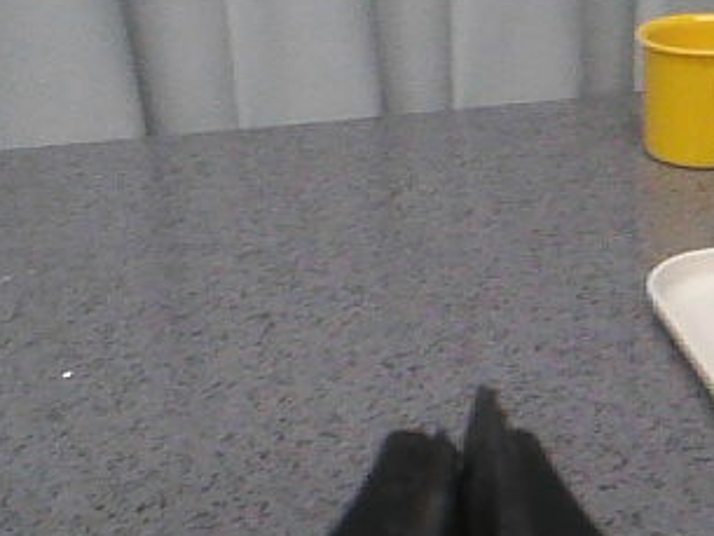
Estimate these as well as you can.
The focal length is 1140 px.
Prompt: Quick one: depth of the point at 555,532?
Response: 9.5 centimetres

Prompt: Camera distance of the point at 38,401?
Response: 46.1 centimetres

Prompt: the depth at the point at 658,33?
Response: 64.2 centimetres

Prompt: Guess how far the point at 251,485 is from the lens.
Response: 39.7 centimetres

